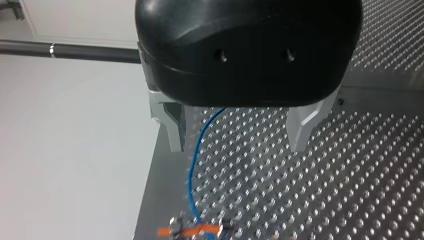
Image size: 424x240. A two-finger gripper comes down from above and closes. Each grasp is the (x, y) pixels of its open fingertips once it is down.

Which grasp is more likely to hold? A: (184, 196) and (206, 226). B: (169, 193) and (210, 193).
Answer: B

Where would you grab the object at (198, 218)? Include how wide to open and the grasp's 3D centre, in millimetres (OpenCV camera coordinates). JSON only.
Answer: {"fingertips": [[178, 193], [201, 191]], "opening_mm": 27, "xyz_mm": [-30, 75, 362]}

